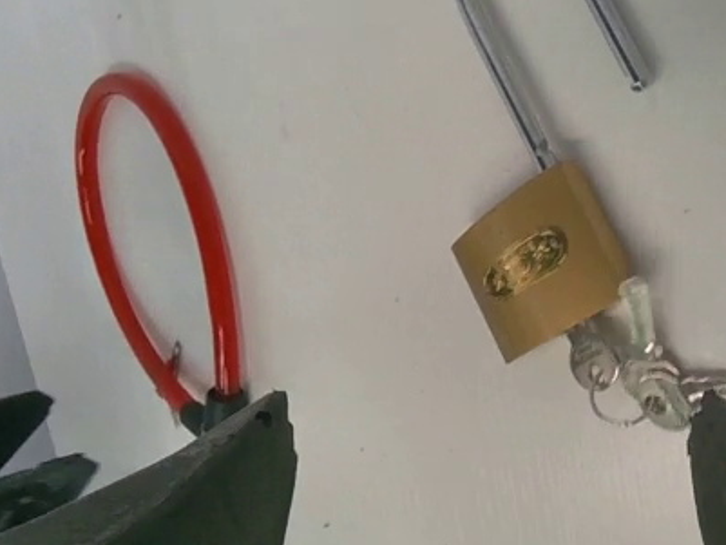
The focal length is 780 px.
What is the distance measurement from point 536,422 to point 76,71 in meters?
0.404

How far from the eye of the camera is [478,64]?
259 mm

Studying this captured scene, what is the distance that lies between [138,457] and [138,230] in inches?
7.79

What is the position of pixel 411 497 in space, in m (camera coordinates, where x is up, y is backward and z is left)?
(-0.099, -0.343, -0.022)

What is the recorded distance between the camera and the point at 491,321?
0.843 ft

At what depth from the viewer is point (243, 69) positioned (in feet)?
1.243

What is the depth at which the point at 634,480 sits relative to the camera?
9.41 inches

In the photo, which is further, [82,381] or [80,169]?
[82,381]

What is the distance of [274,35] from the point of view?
35.3 cm

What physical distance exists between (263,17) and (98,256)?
0.863 feet

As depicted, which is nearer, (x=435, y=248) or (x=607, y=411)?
(x=607, y=411)

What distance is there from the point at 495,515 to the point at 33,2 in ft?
1.550

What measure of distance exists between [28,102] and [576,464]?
1.720 feet

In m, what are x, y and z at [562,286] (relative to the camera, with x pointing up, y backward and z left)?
(-0.004, -0.229, -0.060)

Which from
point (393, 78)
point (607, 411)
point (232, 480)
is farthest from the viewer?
point (393, 78)

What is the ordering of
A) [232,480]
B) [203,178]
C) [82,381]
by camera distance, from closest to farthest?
[232,480]
[203,178]
[82,381]

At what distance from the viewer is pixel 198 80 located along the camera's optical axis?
0.415m

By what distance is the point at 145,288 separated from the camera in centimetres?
53.3

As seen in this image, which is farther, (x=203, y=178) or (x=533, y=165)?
(x=203, y=178)

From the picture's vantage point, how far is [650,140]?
21.1 centimetres

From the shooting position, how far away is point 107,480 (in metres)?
0.700

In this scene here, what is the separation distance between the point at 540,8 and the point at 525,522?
182mm

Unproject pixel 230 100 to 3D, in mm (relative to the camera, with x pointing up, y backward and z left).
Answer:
(81, -394, 60)
